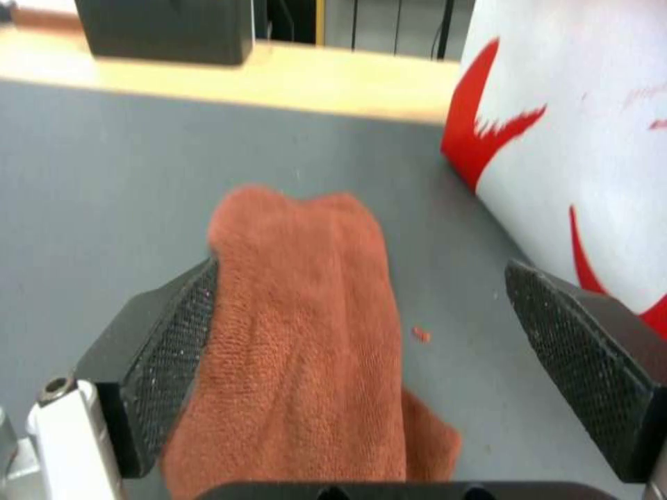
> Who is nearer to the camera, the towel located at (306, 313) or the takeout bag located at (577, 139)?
towel
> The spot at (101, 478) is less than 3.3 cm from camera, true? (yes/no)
no
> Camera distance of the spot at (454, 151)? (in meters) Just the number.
0.311
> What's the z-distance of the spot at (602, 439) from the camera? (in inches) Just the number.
3.2
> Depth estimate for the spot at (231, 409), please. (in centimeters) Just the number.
14.6
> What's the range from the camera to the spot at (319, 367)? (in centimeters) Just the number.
15.7
